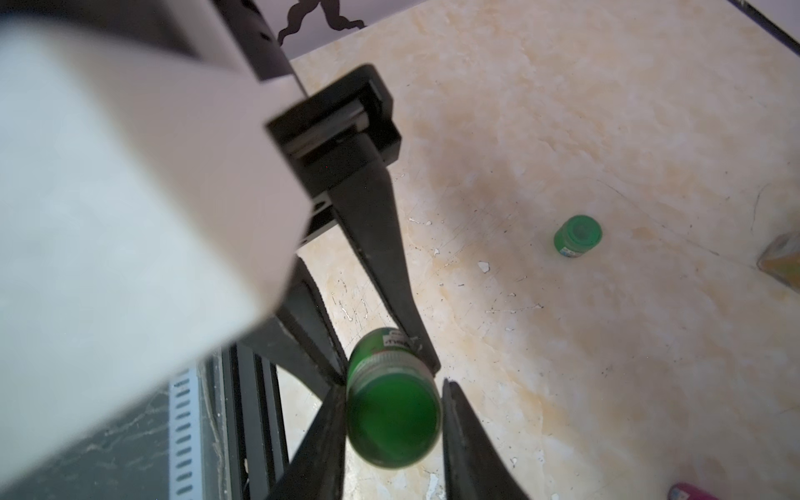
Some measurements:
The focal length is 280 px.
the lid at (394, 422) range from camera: 90 mm.
